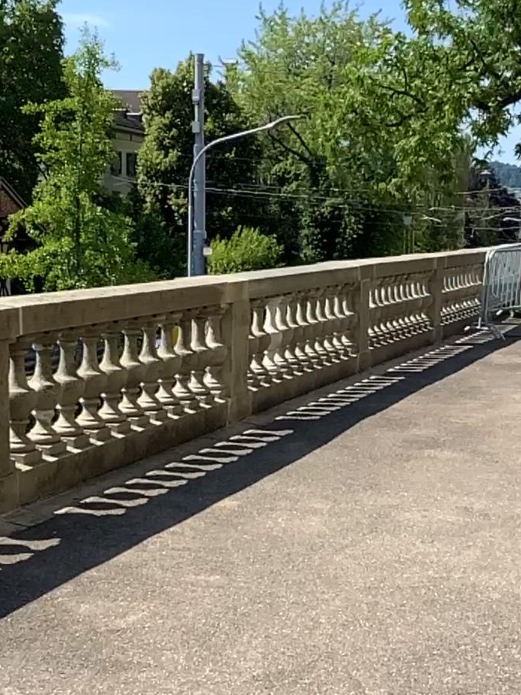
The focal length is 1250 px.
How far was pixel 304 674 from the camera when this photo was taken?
415 centimetres

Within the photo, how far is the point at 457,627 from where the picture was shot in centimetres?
459

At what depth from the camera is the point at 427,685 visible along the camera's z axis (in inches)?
158

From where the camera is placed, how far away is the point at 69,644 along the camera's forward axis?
4.51m

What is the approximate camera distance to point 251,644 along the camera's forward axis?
448 centimetres

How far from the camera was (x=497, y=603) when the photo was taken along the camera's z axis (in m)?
4.82
